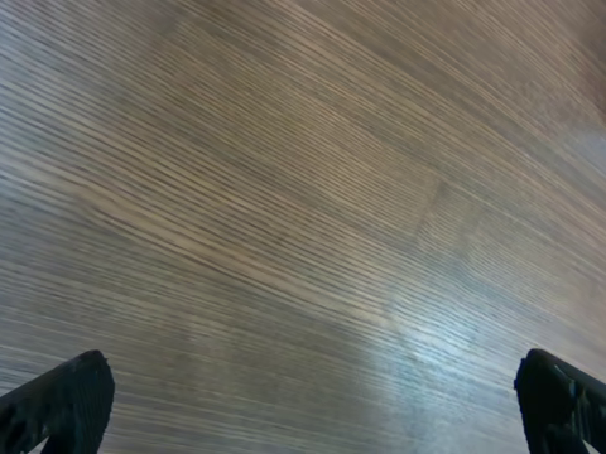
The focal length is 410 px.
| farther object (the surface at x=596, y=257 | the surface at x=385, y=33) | surface at x=596, y=257 |
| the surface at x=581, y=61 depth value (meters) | 0.28 |
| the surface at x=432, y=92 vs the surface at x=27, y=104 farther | surface at x=432, y=92 |
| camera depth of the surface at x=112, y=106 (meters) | 0.18 |
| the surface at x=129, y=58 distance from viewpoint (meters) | 0.18 |
